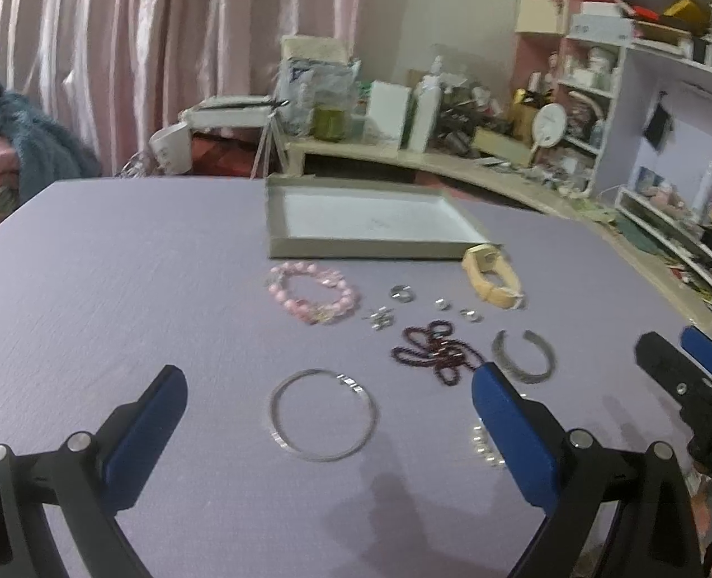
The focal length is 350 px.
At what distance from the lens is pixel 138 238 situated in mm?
341

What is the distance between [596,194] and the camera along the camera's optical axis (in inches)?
34.76

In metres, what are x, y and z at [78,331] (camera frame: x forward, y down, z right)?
(0.216, 0.039, -0.230)

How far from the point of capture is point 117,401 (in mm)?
182

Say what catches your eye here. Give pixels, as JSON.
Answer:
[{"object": "thin silver bangle", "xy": [325, 414]}]

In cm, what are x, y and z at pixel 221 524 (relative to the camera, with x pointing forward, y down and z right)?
(14.1, 12.7, -6.8)

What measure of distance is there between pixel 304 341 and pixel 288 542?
15.4 centimetres

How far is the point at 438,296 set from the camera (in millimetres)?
345

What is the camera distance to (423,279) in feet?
1.20

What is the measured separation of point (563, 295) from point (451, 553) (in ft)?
1.17

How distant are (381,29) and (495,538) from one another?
133.8 cm

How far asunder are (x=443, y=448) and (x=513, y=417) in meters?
0.14

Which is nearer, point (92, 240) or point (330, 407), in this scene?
point (330, 407)

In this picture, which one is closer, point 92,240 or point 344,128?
point 92,240

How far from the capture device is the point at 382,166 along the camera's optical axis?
95.1 centimetres

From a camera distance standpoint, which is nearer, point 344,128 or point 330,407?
point 330,407

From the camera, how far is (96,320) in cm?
23.1

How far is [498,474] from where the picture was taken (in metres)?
0.19
